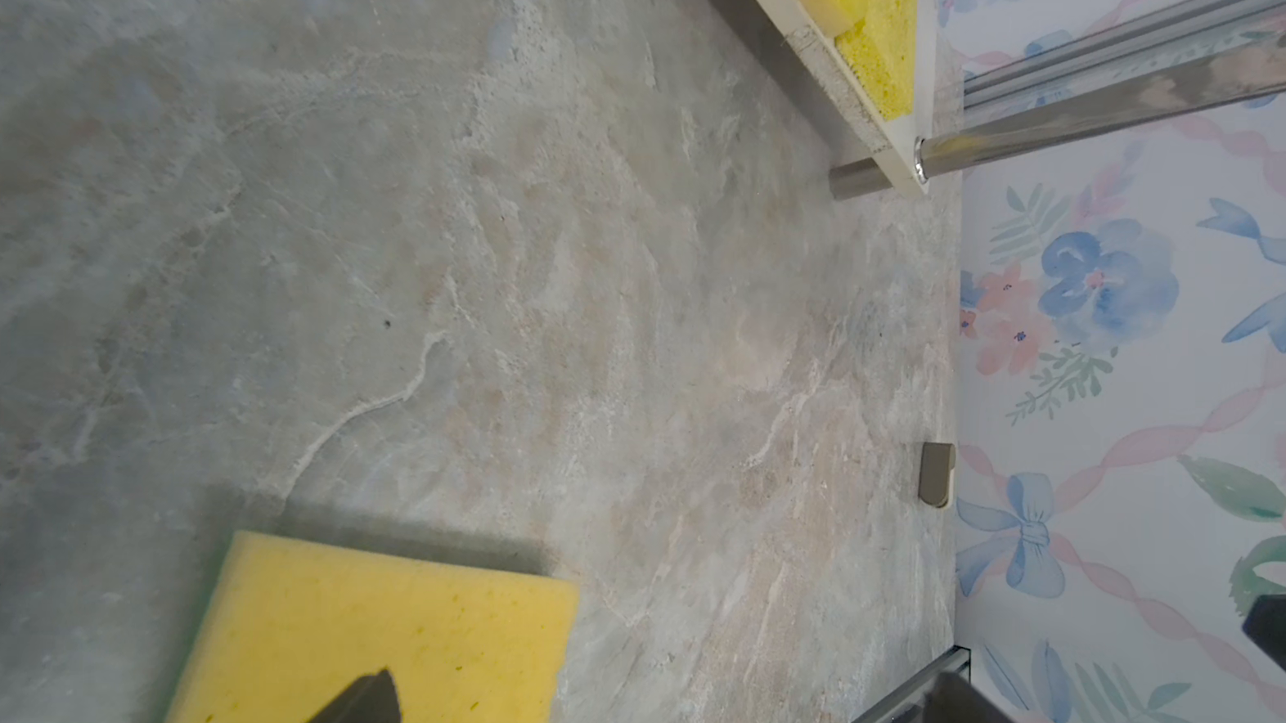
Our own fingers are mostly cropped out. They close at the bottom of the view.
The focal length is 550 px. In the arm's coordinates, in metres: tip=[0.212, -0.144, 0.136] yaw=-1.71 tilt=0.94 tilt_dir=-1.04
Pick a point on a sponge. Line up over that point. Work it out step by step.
Sponge: pixel (361, 650)
Where the gripper would land: (393, 587)
Offset right in the image: about -0.008 m
Offset up in the image: about -0.015 m
Image right, in the arm's axes = (cos(yaw), sin(yaw)) = (cos(-1.71), sin(-1.71)) = (-0.139, -0.990)
Image up, in the arm's axes = (-sin(yaw), cos(yaw)) = (0.990, -0.139)
Move = offset right * image right + offset up * image up = -0.008 * (-0.139, -0.990) + (-0.015) * (0.990, -0.139) = (-0.014, 0.010) m
New position = tip + move = (0.212, -0.144) + (-0.014, 0.010) = (0.198, -0.134) m
Distance to move = sqrt((-0.014)^2 + 0.010^2) = 0.017 m
Lined up before the move (within 0.02 m)? 0.017 < 0.02, so yes
